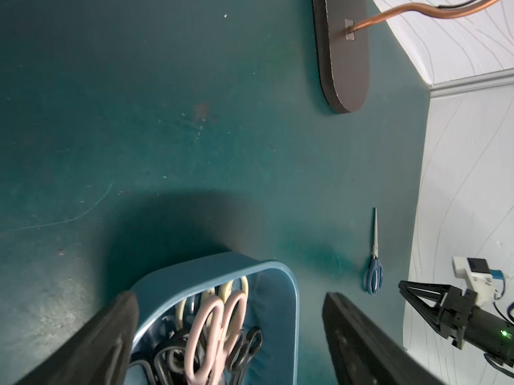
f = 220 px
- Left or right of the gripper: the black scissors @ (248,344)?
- right
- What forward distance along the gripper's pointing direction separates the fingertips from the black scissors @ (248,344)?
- 2.5 inches
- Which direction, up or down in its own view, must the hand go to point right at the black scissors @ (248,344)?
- down
